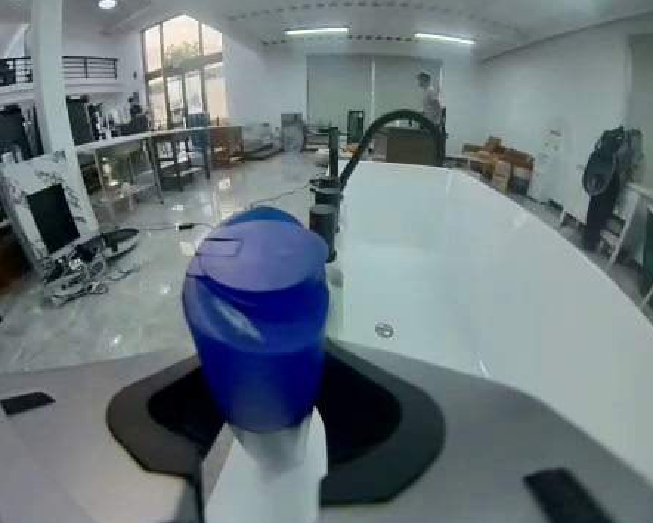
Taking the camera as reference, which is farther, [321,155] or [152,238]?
[321,155]

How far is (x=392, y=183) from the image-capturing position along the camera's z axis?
118.3 cm

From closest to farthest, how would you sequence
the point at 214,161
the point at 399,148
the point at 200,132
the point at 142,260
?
1. the point at 142,260
2. the point at 399,148
3. the point at 200,132
4. the point at 214,161

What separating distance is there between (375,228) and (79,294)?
180.1cm

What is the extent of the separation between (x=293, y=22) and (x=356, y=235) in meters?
4.602

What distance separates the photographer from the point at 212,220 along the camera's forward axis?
1.725 metres

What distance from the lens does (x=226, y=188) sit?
2.483 m

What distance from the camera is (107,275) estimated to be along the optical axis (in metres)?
1.001

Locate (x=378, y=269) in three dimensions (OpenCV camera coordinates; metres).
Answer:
(0.270, 0.044, 1.169)

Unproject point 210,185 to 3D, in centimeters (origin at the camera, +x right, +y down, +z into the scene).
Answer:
(-153.3, -100.4, 258.3)

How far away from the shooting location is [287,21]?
2714 millimetres

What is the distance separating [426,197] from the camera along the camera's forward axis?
1166 mm

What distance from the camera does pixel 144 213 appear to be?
1751mm

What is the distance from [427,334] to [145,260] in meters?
1.634

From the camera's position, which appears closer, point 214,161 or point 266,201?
point 266,201

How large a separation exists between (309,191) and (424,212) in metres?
1.587

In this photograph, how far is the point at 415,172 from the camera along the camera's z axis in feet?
3.695
